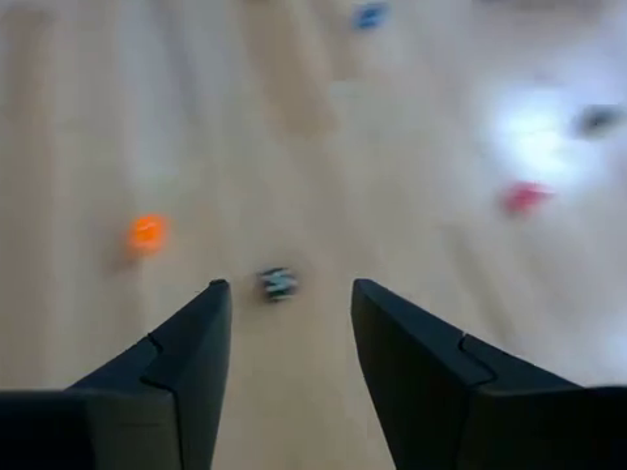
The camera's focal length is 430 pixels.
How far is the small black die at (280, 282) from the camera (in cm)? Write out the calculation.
True size ≈ 1.8 cm
Edges: (261, 288), (295, 279)
Size in the image = √((295 - 261)² + (288 - 279)²) = 35 px
Distance = focal length · true size / size in the image = 430 · 1.8 / 35 = 22.1 cm
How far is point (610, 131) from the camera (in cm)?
32.8
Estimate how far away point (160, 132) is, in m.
0.265
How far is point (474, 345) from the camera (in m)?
0.071
